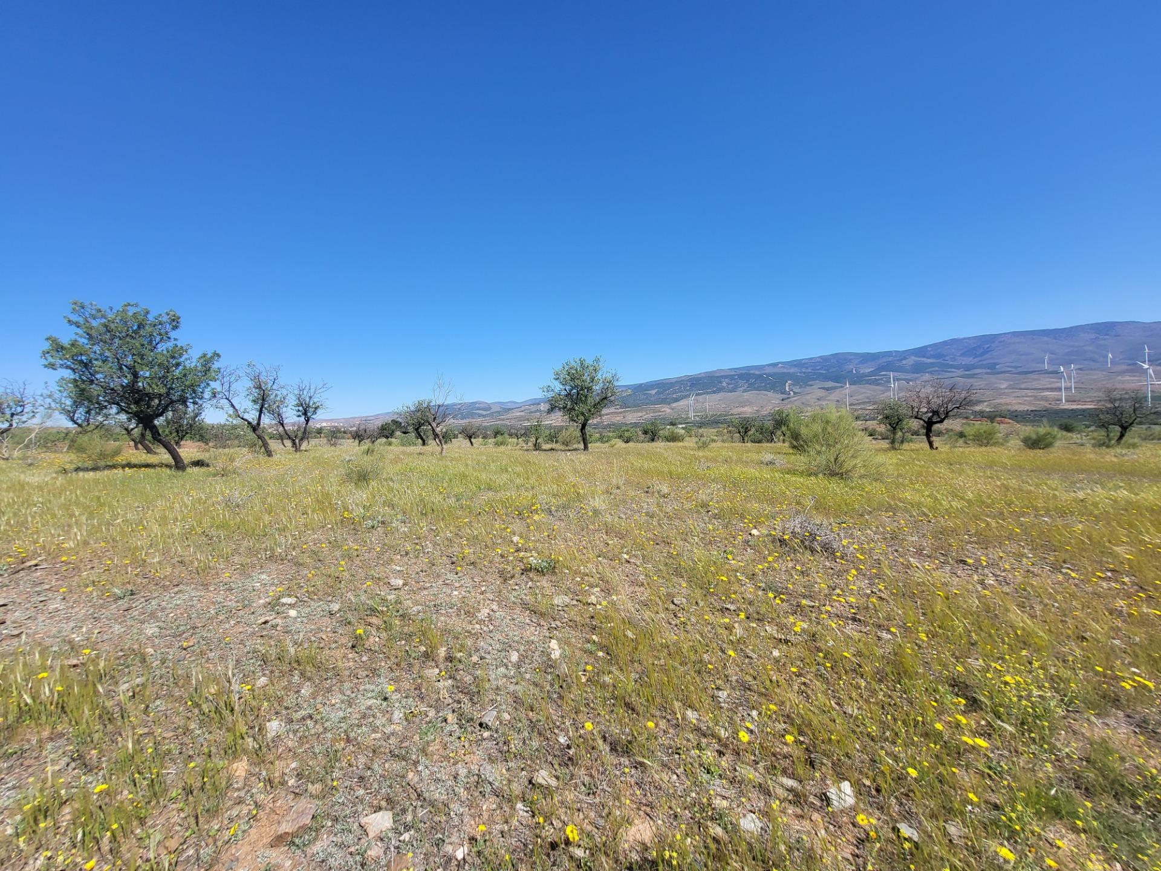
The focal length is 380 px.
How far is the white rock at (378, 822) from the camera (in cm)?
231.4
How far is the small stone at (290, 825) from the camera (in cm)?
229.7
